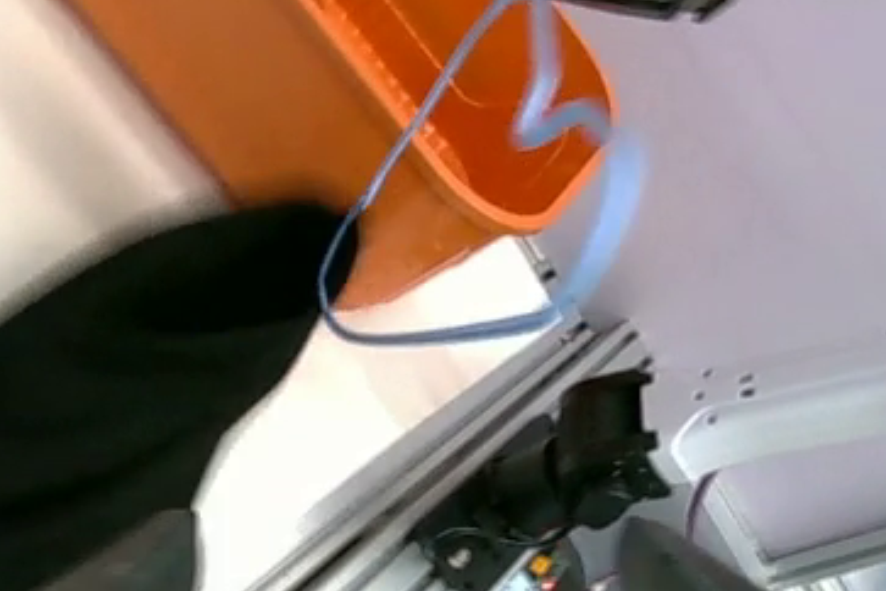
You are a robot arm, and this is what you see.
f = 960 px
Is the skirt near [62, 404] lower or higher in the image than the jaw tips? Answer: In the image, the skirt near [62, 404] appears higher than the jaw tips.
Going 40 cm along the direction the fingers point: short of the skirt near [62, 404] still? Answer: No
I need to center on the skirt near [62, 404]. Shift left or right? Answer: Hmm, left.
